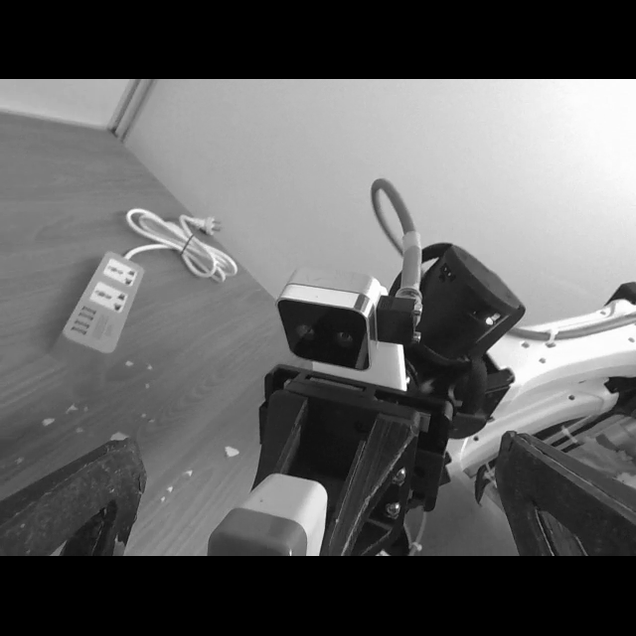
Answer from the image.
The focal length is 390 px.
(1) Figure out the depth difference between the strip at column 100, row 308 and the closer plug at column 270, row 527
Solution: Around 12 inches
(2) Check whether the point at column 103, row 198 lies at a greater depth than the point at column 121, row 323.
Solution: Yes
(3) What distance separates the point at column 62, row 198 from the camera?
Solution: Around 21 inches
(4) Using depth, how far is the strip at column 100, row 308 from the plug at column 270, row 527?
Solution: Around 15 inches
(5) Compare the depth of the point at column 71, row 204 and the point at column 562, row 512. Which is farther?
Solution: The point at column 71, row 204
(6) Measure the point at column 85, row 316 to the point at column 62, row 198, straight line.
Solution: Around 9 inches
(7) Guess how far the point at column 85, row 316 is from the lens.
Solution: Around 15 inches
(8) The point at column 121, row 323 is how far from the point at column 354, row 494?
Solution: Around 14 inches
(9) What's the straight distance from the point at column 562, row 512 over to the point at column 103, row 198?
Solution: Around 27 inches
